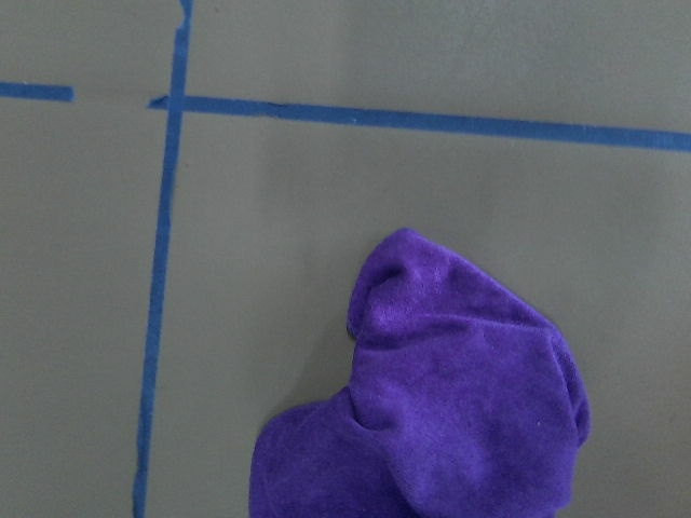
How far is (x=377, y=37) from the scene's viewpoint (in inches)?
11.42

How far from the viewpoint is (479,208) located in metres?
0.287

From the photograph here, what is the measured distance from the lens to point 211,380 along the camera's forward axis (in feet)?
1.055

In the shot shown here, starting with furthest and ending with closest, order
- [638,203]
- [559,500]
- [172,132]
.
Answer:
[172,132], [638,203], [559,500]

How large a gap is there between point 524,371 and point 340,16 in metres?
0.226

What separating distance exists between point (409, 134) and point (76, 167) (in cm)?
21.7

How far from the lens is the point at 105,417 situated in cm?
33.6

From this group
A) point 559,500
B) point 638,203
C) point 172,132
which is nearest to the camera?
point 559,500

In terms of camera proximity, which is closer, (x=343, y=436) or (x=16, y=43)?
(x=343, y=436)

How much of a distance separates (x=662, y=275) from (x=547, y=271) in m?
0.060

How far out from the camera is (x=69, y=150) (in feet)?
1.072

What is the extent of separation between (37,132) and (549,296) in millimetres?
340

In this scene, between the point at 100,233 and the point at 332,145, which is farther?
the point at 100,233

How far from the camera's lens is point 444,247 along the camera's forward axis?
0.282 meters

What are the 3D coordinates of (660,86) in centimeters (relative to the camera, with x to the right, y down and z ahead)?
(16.9, -9.2, 26.7)

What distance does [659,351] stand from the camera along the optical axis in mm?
277

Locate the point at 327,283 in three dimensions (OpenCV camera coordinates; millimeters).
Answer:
(-12, 16, 305)

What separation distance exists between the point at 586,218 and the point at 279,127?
0.609 ft

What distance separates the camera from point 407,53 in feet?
0.944

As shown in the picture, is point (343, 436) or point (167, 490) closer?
point (343, 436)

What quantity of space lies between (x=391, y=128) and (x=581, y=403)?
0.187 m

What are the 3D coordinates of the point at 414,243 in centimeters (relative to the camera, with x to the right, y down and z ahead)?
(3.8, -0.8, 28.1)

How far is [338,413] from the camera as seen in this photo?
0.258 metres
